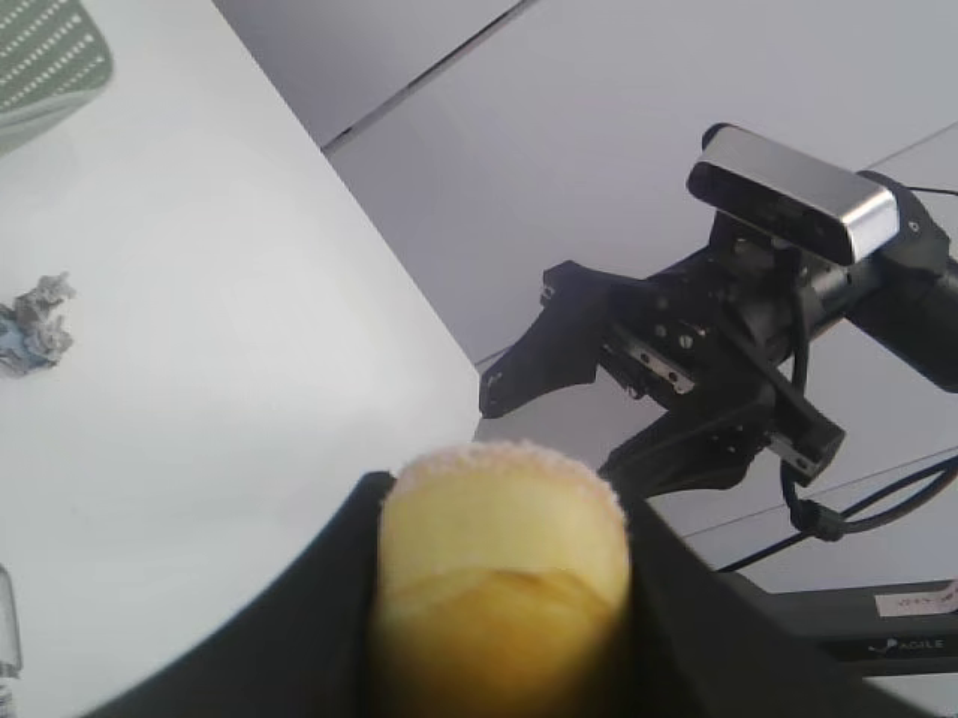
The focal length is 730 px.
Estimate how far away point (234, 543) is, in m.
0.43
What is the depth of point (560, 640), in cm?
7.9
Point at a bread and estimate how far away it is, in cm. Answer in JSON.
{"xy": [500, 617], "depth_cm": 7.8}
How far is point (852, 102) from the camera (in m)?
0.77
